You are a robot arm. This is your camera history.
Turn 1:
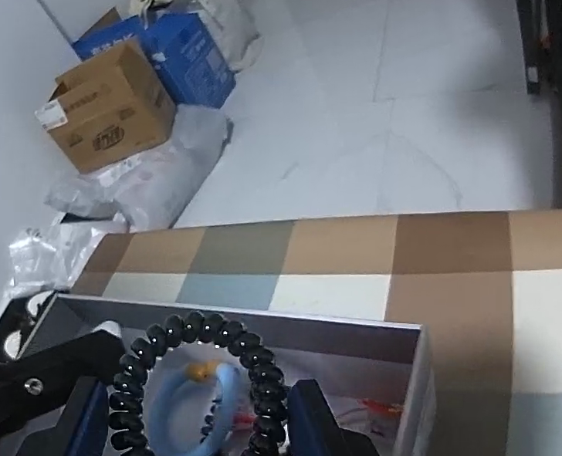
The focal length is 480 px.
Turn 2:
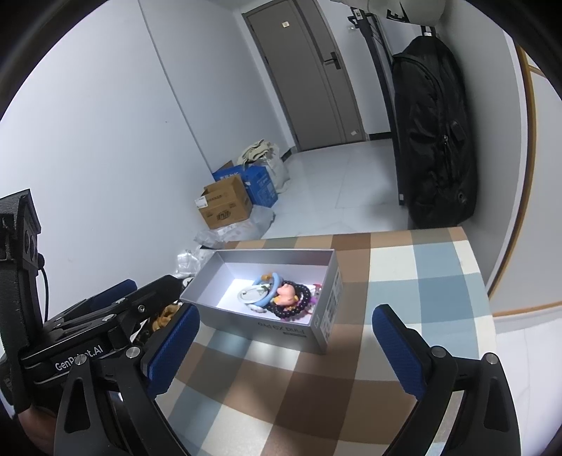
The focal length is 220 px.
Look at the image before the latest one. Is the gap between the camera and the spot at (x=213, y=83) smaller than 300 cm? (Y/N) Y
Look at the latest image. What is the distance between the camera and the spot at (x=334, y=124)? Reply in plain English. Along the camera's viewing axis, the spot at (x=334, y=124) is 210.7 cm out.
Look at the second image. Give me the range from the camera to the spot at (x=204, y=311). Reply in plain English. Along the camera's viewing axis, the spot at (x=204, y=311) is 23.6 cm out.
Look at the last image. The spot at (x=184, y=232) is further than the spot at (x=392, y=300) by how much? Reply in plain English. The depth offset of the spot at (x=184, y=232) relative to the spot at (x=392, y=300) is 91.0 cm.
